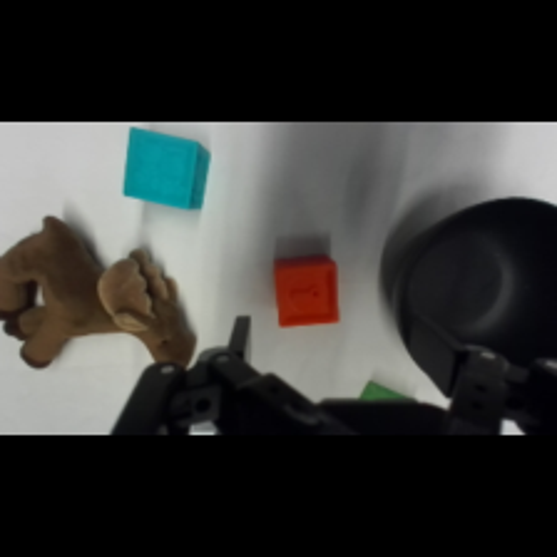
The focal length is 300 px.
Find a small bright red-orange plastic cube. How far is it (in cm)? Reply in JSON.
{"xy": [307, 287], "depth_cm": 27.3}
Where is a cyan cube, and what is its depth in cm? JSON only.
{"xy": [160, 170], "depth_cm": 25.8}
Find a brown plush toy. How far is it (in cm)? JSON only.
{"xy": [83, 299], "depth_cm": 28.8}
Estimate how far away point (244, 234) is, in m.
0.313
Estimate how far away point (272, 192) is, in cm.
30.4
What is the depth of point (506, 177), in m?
0.301
